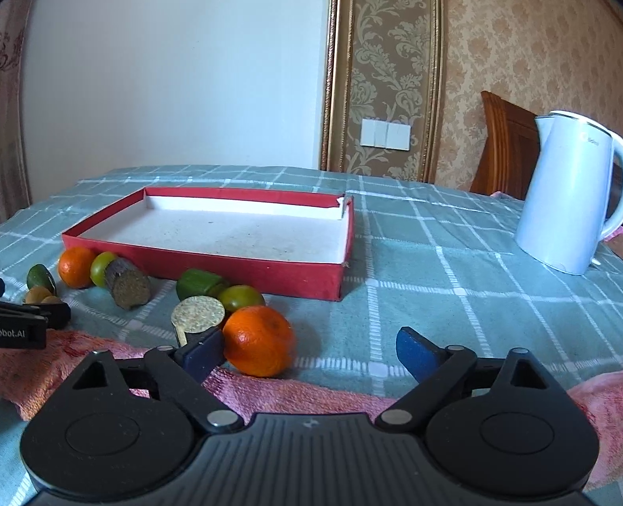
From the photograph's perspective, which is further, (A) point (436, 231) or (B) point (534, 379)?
(A) point (436, 231)

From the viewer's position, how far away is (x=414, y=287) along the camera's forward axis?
0.870 ft

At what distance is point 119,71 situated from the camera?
720 mm

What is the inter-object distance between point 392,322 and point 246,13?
1011mm

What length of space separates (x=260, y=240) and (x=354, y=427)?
0.956 feet

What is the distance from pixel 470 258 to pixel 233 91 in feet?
2.81

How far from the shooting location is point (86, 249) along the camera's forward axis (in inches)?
8.89

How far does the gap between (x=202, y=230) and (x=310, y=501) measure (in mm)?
347

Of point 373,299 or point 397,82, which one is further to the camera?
point 397,82

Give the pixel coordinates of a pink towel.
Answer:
(56, 364)

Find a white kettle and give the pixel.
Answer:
(570, 194)

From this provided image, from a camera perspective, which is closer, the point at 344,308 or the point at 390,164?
the point at 344,308

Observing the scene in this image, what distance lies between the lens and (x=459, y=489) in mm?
33

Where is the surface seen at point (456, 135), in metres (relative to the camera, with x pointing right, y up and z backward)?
(0.553, 0.450, -0.968)

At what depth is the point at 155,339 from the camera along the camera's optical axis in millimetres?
181

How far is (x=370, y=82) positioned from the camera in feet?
2.64

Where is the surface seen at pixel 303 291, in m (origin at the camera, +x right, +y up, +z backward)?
(-0.006, -0.030, -0.234)

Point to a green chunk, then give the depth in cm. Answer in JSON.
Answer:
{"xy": [198, 283], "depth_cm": 20.1}

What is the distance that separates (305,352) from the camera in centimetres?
18.7

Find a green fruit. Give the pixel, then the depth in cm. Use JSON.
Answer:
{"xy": [242, 297], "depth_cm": 18.9}

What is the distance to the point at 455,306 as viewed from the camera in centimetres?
24.1
